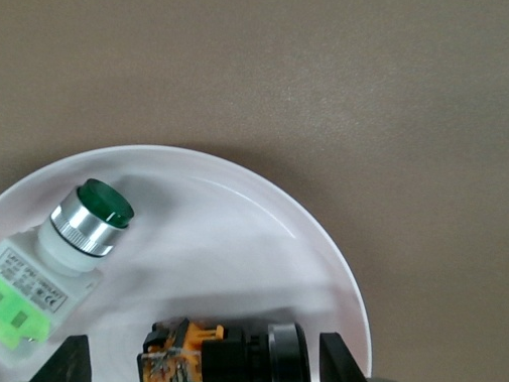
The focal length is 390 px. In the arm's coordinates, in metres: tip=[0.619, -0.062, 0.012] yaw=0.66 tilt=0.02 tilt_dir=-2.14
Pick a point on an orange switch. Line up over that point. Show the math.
Orange switch: pixel (217, 375)
Where the gripper would land: (204, 341)
Offset right in the picture ~ 0.007 m
Offset up in the picture ~ -0.008 m
Picture right, in the arm's axes = (cos(yaw), sin(yaw)) = (cos(0.66), sin(0.66)) = (0.790, 0.613)
Picture up, in the arm's axes = (-sin(yaw), cos(yaw)) = (-0.613, 0.790)
Move = offset right * picture right + offset up * picture up = 0.007 * (0.790, 0.613) + (-0.008) * (-0.613, 0.790) = (0.010, -0.002) m
Target = tip + move = (0.619, -0.062) + (0.010, -0.002) = (0.629, -0.064) m
Length of the move = sqrt(0.010**2 + (-0.002)**2) = 0.010 m
Lined up before the move (within 0.02 m)? 0.010 < 0.02, so yes
